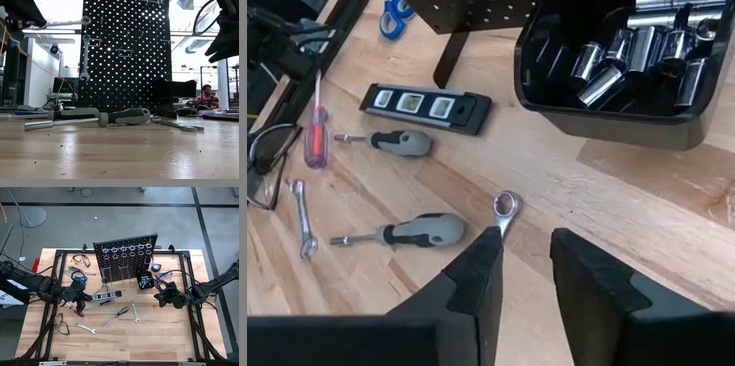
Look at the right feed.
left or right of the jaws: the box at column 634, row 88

right

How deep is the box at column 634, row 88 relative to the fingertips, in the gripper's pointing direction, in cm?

12.2

